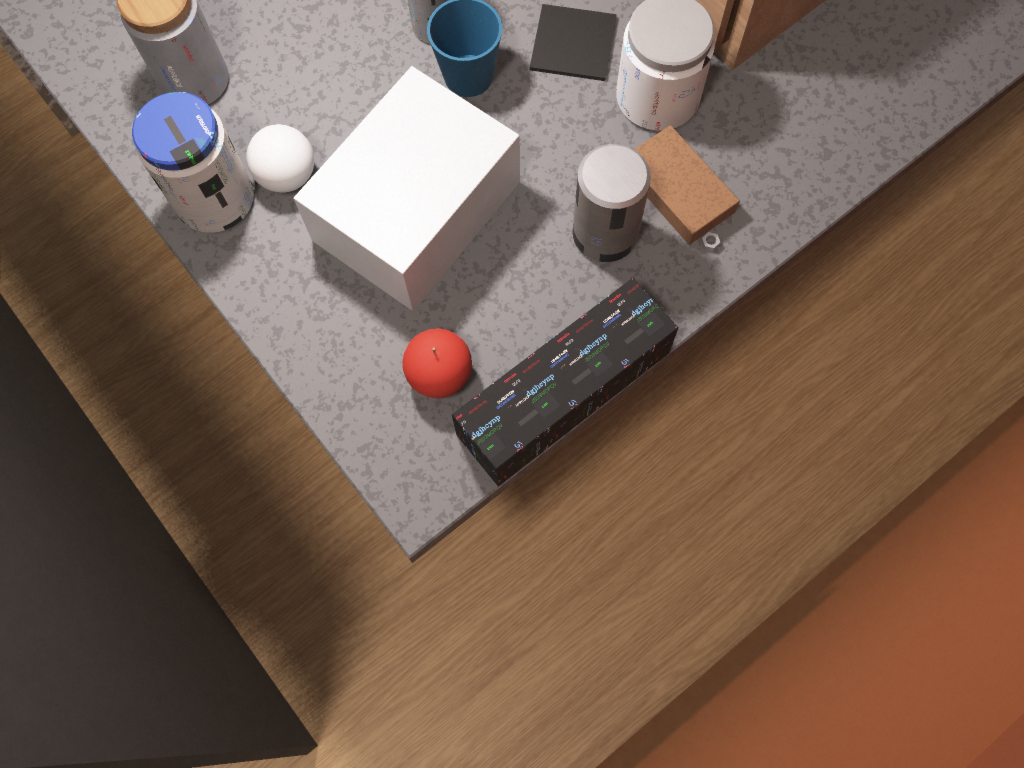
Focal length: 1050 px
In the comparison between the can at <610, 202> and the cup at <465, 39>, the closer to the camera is the can.
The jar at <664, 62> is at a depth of 39in.
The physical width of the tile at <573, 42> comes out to 3in.
